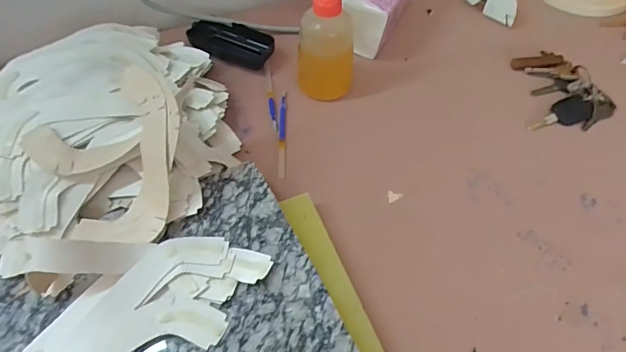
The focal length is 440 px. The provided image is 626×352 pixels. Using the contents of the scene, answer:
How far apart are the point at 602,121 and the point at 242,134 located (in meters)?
0.405

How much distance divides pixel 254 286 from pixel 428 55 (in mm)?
383

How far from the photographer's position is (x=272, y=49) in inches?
21.57

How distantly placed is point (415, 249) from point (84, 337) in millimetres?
285

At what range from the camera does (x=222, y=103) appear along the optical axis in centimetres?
49.0

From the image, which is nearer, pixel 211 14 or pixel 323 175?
pixel 323 175

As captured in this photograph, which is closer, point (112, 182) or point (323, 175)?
point (112, 182)

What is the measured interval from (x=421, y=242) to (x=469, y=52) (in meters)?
0.288

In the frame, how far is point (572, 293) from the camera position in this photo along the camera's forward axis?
0.388 meters

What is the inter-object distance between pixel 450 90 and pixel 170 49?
13.34 inches

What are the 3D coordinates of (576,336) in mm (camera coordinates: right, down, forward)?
(217, 133, 366)

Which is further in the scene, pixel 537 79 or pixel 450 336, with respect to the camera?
pixel 537 79

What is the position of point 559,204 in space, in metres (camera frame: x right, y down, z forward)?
(0.245, 0.029, 0.441)

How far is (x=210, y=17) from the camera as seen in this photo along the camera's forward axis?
1.875 feet

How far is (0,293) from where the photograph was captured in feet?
1.149

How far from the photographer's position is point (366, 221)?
42.8 centimetres

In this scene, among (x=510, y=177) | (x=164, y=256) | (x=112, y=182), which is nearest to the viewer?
(x=164, y=256)

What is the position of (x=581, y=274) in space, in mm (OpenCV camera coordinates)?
(241, 88, 398)

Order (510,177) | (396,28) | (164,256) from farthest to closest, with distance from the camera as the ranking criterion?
(396,28) → (510,177) → (164,256)

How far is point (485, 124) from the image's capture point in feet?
1.631

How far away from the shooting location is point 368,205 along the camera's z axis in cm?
44.0

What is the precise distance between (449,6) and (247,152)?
362mm

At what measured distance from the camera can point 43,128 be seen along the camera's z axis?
39.0cm
